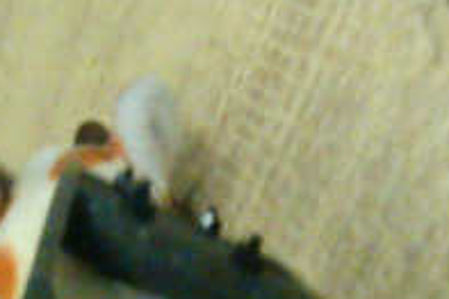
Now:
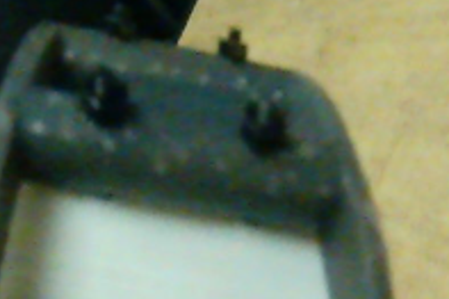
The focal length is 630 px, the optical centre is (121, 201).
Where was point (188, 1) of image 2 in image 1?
out of view
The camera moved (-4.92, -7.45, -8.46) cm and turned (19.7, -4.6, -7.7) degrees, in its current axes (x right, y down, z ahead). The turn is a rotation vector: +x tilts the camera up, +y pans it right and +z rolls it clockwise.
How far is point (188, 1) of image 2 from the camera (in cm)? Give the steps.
Same point in image 1: out of view, so can't triangulate
Estimated depth ~ 62.7 cm
